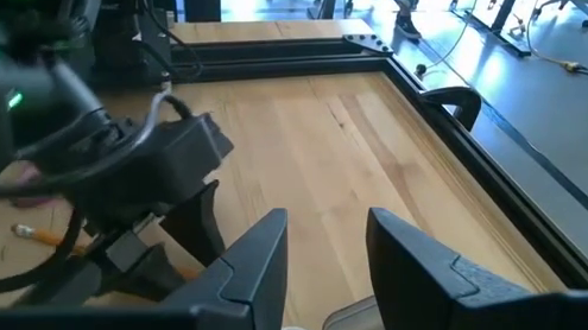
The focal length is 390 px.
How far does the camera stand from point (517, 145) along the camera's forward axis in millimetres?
1967

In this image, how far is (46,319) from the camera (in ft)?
0.116

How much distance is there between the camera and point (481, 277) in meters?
0.065

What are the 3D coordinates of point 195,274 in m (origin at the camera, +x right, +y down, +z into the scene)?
(-0.077, 0.086, 0.303)

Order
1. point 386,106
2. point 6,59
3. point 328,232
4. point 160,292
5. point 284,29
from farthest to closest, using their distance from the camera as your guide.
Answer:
point 284,29 > point 386,106 > point 328,232 > point 160,292 > point 6,59

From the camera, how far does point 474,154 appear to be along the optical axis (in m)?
0.422

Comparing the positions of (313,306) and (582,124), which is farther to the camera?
(582,124)

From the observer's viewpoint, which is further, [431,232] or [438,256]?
[431,232]

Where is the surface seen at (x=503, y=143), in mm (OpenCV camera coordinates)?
(1072, -113, 1976)

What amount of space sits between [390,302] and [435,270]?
2.0 cm

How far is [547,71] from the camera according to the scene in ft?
8.420

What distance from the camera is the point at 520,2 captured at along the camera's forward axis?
3.131m

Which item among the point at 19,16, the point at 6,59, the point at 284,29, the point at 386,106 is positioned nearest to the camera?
the point at 6,59

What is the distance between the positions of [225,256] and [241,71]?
18.04 inches

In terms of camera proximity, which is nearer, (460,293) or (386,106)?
(460,293)

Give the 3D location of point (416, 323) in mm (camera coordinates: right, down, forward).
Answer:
(23, 29, 72)

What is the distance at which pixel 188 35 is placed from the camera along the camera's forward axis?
580 millimetres

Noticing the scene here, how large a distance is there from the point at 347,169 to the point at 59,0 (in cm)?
28.9

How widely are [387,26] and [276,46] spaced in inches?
100.13

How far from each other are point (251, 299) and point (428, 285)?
30 mm

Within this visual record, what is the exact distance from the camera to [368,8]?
9.907ft

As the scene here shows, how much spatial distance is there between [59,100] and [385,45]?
48.6cm

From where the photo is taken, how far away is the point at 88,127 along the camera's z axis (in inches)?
8.65
